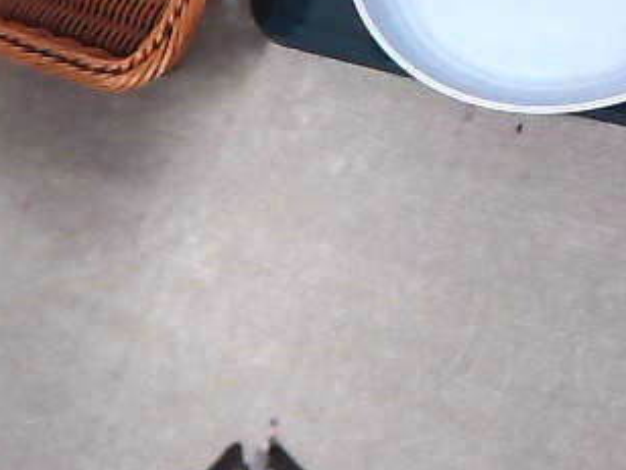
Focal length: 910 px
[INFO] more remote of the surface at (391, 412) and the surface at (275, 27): the surface at (275, 27)
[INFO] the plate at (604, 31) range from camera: 43 cm
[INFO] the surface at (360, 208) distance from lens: 44 cm
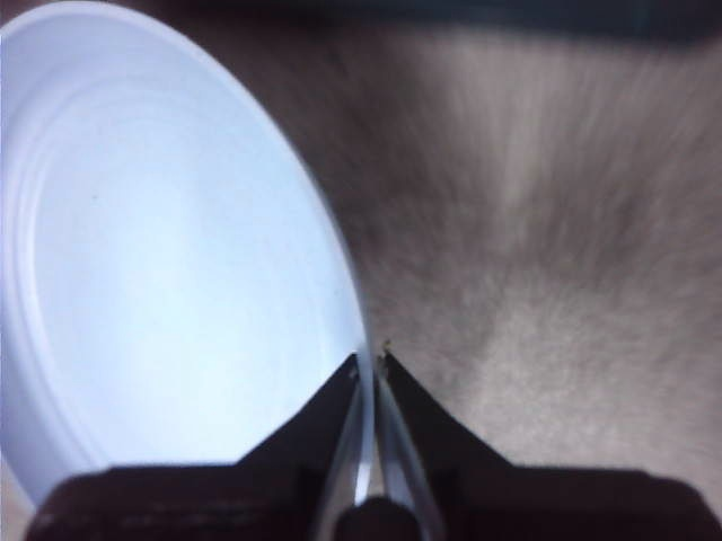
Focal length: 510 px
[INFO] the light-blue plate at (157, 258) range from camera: 17 cm
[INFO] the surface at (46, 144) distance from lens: 17 cm
